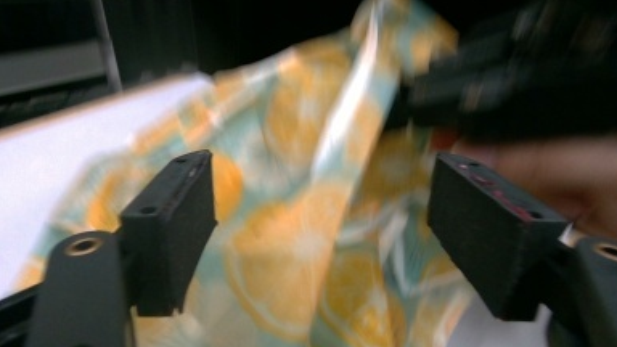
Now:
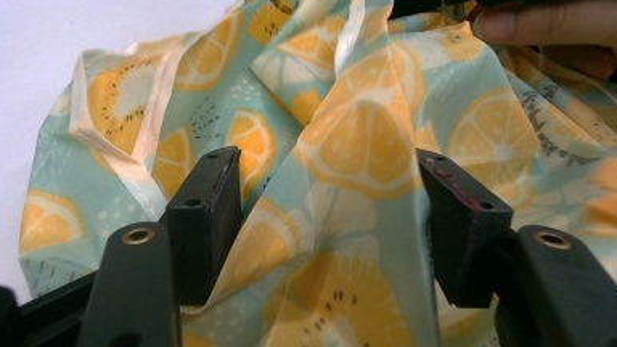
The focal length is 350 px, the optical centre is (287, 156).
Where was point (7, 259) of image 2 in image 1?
out of view
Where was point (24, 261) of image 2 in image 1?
out of view
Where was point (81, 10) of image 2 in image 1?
[44, 195]
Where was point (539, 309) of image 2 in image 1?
on the gripper
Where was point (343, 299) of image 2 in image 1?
out of view
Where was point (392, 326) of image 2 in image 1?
out of view
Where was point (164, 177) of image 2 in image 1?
out of view
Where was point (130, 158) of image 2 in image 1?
out of view
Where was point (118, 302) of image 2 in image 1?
on the gripper
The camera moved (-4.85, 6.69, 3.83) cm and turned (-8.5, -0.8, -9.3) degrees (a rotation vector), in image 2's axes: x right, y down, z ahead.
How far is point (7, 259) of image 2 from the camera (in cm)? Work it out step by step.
Same point in image 1: out of view, so can't triangulate
Depth ≈ 12.6 cm
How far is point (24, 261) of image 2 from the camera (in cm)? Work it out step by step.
Same point in image 1: out of view, so can't triangulate
Depth ≈ 9.3 cm
